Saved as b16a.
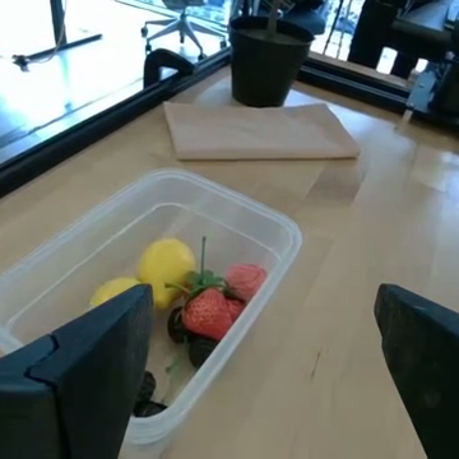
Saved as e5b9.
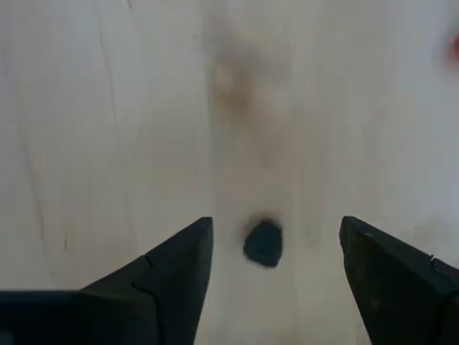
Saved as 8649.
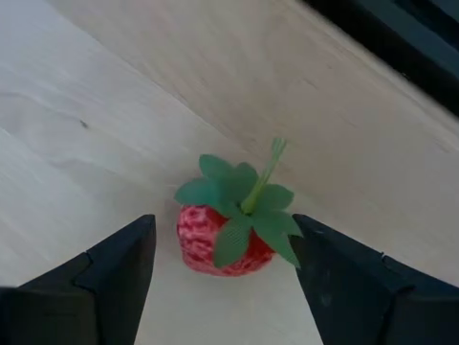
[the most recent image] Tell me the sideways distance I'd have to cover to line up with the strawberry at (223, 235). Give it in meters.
left 0.002 metres
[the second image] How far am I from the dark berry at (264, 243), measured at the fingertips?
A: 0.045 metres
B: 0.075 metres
B
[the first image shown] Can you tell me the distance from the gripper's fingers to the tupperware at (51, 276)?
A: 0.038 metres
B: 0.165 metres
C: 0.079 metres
B
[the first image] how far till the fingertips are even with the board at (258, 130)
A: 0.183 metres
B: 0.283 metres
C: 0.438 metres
C
